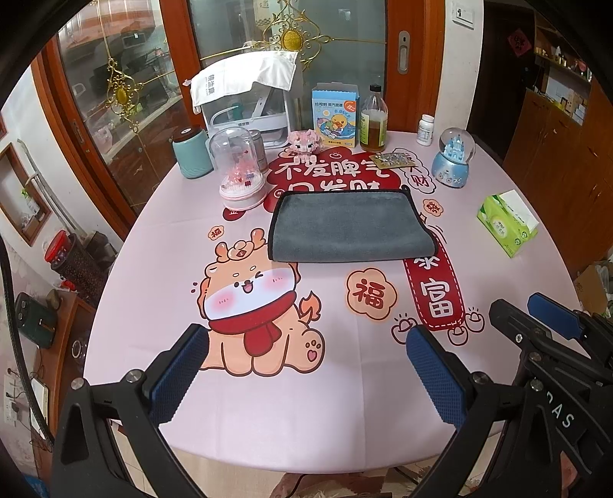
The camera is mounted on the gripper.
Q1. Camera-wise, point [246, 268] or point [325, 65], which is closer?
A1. Point [246, 268]

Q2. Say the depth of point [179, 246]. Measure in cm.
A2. Approximately 45.1 centimetres

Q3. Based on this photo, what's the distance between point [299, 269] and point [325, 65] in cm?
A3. Approximately 68.1 centimetres

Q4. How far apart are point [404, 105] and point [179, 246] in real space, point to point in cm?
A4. Approximately 81.9 centimetres

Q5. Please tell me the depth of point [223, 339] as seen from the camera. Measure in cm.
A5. Approximately 33.2 centimetres

